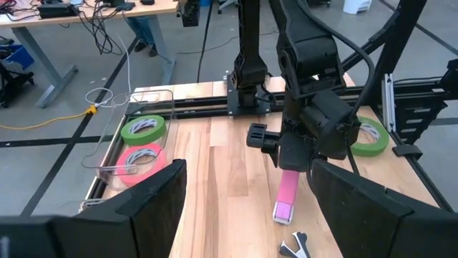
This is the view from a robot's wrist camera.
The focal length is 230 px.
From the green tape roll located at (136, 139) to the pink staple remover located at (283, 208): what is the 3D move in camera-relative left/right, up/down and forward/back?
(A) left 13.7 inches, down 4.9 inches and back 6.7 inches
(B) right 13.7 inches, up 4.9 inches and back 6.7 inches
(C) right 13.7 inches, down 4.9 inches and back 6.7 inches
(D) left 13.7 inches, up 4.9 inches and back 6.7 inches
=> C
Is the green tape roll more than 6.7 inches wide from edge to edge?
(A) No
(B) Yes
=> A
